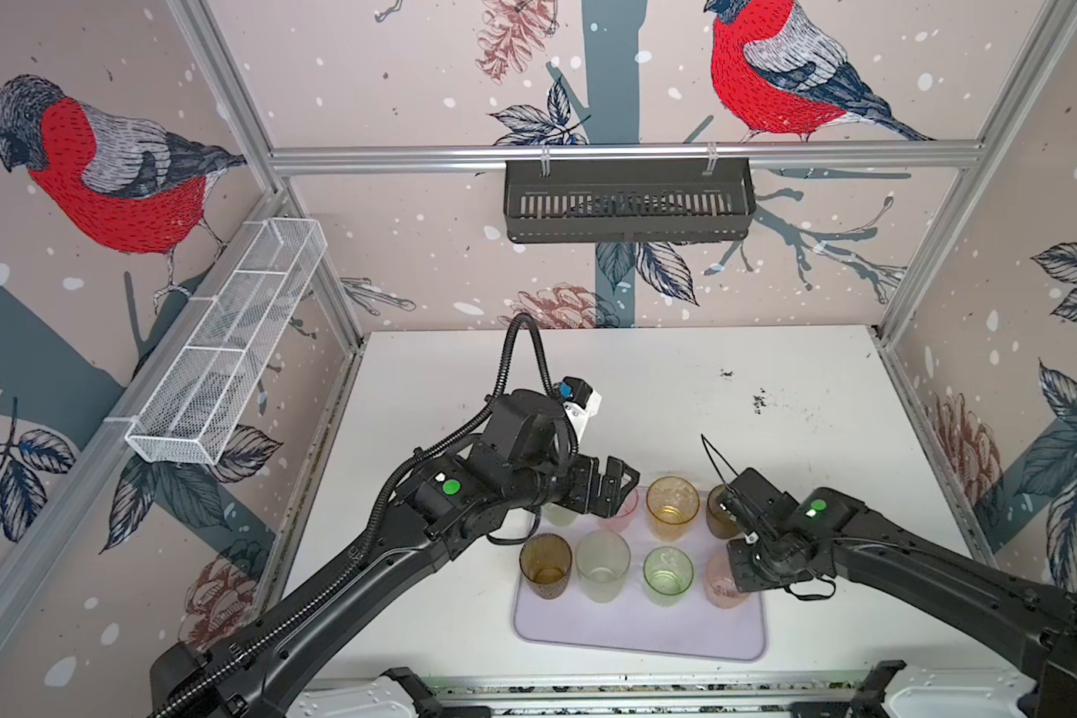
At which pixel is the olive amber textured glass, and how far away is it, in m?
(546, 562), 0.854 m
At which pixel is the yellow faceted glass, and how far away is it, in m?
(670, 505), 0.941 m
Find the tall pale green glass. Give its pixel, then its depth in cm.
(602, 556), 81.6 cm
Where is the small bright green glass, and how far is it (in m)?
(668, 571), 0.874 m
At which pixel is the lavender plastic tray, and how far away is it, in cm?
(634, 583), 87.8 cm
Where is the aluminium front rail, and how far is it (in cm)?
(601, 709), 77.8 cm
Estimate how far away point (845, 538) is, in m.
0.556
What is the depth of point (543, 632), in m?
0.834
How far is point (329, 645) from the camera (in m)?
0.428
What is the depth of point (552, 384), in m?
0.632
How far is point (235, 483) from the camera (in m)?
0.884
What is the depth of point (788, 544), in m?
0.584
